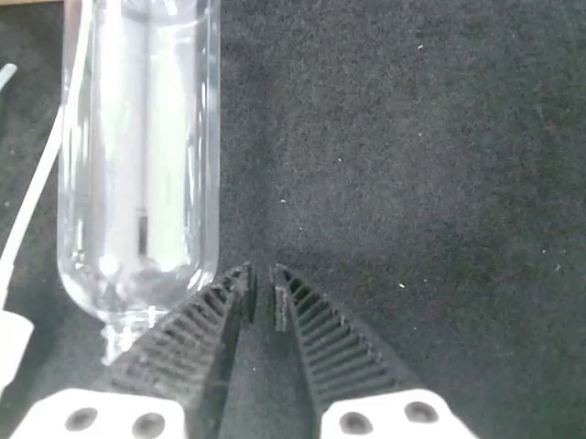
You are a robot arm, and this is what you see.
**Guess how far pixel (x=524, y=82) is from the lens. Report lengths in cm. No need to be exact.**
15 centimeters.

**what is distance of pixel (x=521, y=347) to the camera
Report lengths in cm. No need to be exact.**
14 centimeters.

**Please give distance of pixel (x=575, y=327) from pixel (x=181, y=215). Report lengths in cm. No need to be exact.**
14 centimeters.

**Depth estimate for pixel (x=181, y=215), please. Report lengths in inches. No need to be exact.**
5 inches.

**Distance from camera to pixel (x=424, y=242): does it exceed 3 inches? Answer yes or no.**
Yes.

